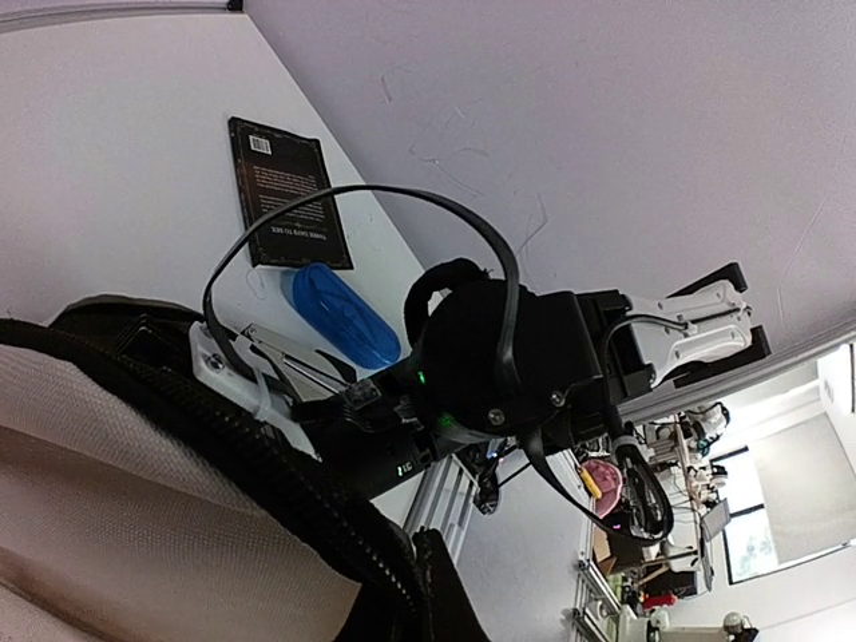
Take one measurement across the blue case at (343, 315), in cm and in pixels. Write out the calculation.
Actual size ≈ 6.4 cm
Edge pixels: (323, 338), (361, 298)
Apparent size = √((361 - 323)² + (338 - 298)²) = 55 px
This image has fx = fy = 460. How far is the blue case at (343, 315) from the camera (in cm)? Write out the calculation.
Distance from the camera = focal length · actual size / apparent size = 460 · 6.4 / 55 = 53.5 cm
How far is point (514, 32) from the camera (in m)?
0.57
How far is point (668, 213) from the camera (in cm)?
63.0
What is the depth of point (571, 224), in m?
0.69
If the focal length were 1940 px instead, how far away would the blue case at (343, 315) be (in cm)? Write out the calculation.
Distance from the camera = focal length · actual size / apparent size = 1940 · 6.4 / 55 = 225.7 cm
